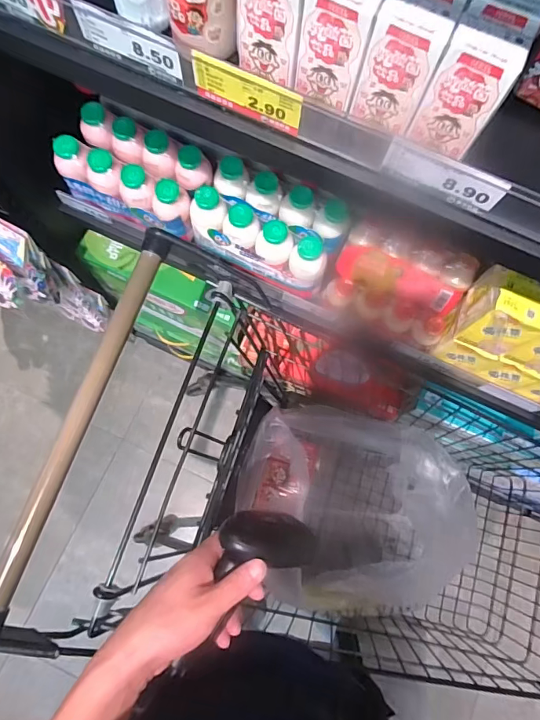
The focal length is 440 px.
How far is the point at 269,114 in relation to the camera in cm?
34.9

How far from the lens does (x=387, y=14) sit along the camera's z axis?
0.931 ft

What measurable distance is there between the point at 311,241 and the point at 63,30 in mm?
337

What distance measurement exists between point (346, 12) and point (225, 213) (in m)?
0.34

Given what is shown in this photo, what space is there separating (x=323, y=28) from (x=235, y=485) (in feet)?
1.91

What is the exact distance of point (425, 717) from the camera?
58.8 centimetres

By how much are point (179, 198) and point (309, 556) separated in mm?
491

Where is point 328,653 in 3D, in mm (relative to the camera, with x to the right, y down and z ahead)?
(72, 360, 535)

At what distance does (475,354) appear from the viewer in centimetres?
60.1

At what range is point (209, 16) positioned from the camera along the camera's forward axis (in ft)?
1.09

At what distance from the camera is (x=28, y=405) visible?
1.35m

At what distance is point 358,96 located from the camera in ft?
1.12

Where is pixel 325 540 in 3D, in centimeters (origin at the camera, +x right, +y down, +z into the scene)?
(11.3, 36.8, 89.0)

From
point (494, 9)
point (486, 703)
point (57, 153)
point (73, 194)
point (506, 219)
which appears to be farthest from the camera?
point (486, 703)

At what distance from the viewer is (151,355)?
1.36 meters

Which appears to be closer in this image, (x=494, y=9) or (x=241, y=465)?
(x=494, y=9)

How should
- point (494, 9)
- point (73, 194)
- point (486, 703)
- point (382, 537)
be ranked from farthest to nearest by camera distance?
1. point (486, 703)
2. point (382, 537)
3. point (73, 194)
4. point (494, 9)

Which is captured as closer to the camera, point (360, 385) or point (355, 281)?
point (355, 281)

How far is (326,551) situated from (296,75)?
0.82 metres

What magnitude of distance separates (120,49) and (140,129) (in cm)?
28.6

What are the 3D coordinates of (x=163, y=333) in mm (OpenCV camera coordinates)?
(-276, -68, 1132)

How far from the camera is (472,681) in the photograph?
56.8cm

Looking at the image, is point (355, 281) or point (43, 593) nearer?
point (355, 281)
